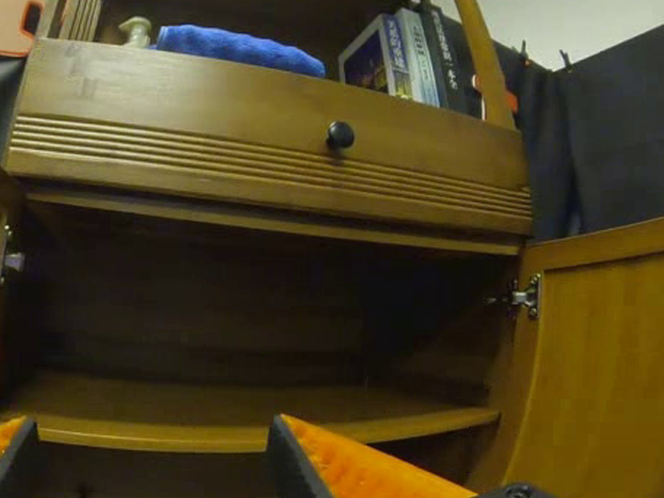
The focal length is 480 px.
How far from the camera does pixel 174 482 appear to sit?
0.69 metres

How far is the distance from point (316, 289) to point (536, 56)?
1.35m

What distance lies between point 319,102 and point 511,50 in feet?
3.75

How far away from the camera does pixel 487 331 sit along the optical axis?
0.56 metres

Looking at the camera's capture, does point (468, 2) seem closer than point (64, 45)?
No

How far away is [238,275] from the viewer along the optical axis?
716 millimetres

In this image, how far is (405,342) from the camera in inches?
28.22

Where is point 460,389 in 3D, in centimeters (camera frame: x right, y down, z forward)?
(18.4, 20.5, 58.2)

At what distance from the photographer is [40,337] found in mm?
576

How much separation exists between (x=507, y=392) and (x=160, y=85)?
0.52 m

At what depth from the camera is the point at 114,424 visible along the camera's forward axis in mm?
358

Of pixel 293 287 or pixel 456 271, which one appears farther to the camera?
pixel 293 287

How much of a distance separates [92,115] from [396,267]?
566mm

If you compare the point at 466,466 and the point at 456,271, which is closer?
the point at 466,466

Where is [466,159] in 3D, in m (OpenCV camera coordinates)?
(0.152, -0.102, 0.487)

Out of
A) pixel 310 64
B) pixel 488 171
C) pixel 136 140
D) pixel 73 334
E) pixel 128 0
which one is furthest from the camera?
pixel 128 0

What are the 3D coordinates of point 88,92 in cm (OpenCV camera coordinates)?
(-18.7, -14.3, 31.2)

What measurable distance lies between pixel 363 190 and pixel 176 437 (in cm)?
29.3

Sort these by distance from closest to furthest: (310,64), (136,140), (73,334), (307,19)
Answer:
(136,140) < (310,64) < (73,334) < (307,19)

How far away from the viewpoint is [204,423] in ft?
1.40

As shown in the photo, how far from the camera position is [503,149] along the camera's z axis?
1.713 feet

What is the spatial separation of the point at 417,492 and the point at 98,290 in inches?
24.74

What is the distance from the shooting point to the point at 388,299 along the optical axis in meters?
0.78
